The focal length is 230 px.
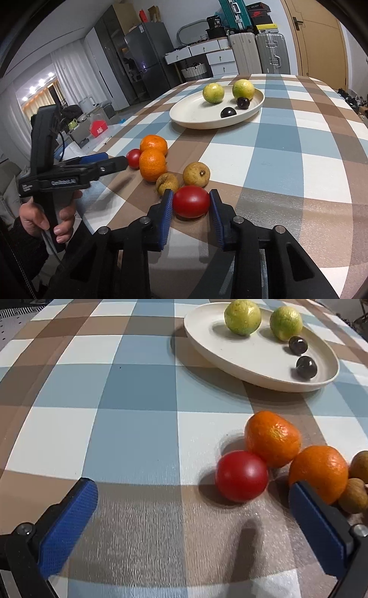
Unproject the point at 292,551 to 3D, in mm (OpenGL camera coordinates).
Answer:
(66, -67, -123)

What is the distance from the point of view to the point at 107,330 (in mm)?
257

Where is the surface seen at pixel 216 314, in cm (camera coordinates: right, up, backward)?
(4.6, 18.7, -28.2)

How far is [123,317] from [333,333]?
0.41m

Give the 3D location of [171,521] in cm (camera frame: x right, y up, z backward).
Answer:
(-0.7, -4.4, -13.2)

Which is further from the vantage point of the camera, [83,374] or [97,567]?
[83,374]

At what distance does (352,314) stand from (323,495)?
234.9 cm

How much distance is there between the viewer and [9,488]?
0.13 metres

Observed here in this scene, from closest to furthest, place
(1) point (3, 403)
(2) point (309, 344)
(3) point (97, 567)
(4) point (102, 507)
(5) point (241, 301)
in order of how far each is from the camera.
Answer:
(3) point (97, 567)
(4) point (102, 507)
(1) point (3, 403)
(5) point (241, 301)
(2) point (309, 344)

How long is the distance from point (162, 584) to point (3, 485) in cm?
12.5

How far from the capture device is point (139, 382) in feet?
0.66

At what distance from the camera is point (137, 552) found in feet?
0.39

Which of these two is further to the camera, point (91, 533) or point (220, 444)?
point (220, 444)

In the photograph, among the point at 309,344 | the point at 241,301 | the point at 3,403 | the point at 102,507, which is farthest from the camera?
the point at 309,344

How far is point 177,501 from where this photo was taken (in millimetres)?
140

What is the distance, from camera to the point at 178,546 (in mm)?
124

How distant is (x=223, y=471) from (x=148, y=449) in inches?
2.30

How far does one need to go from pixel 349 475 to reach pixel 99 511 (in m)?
0.19

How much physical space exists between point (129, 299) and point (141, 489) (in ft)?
1.13

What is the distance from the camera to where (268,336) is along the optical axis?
279 millimetres

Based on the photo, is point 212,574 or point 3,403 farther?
point 3,403

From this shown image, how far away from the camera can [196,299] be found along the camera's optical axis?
0.36 m

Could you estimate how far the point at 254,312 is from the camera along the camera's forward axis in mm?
234
